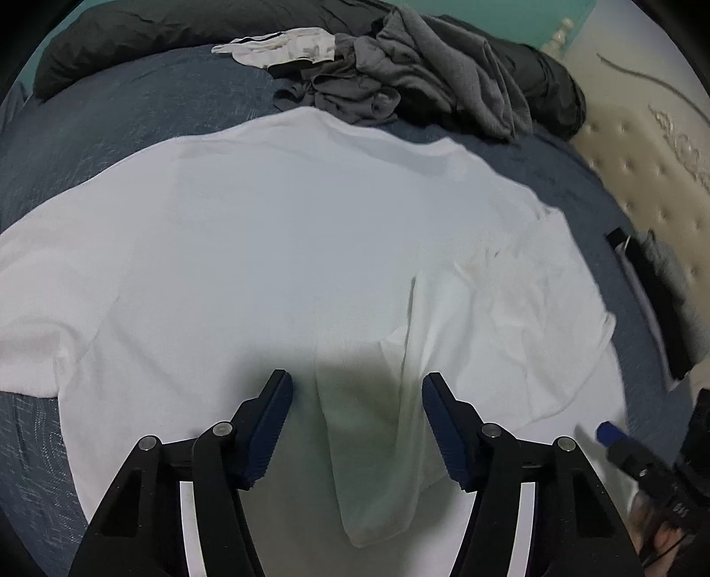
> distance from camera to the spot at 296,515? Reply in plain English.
From the lens, the spot at 296,515 is about 3.4 in away.
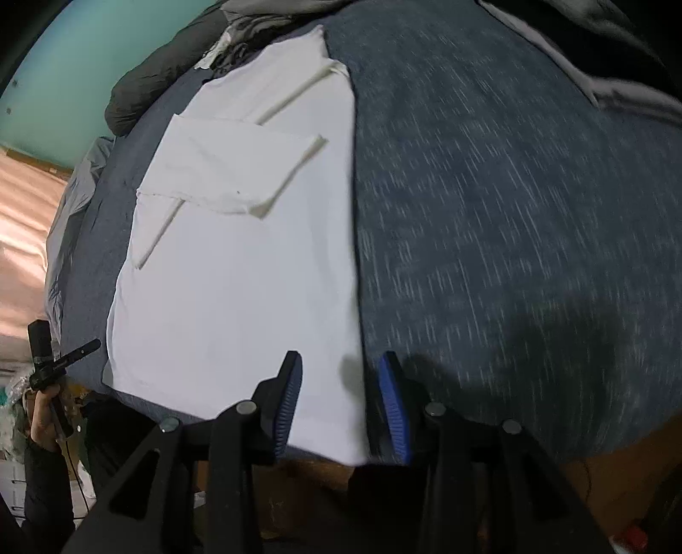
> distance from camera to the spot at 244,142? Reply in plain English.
From the lens, the spot at 244,142 is about 10.2 in away.
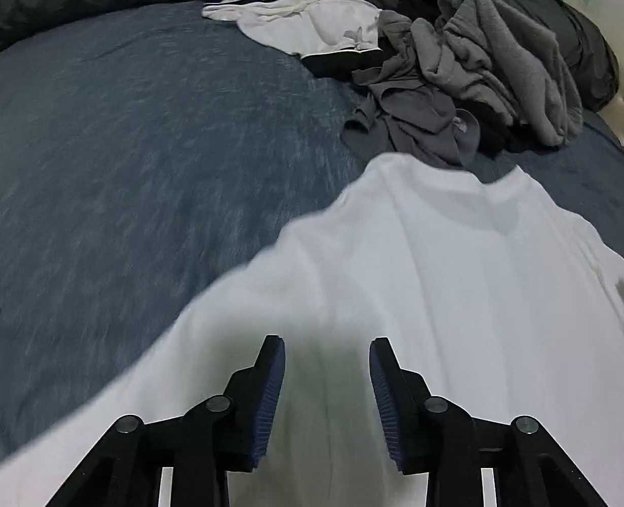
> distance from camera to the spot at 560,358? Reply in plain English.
From the lens, the spot at 560,358 is about 6.2 in away.
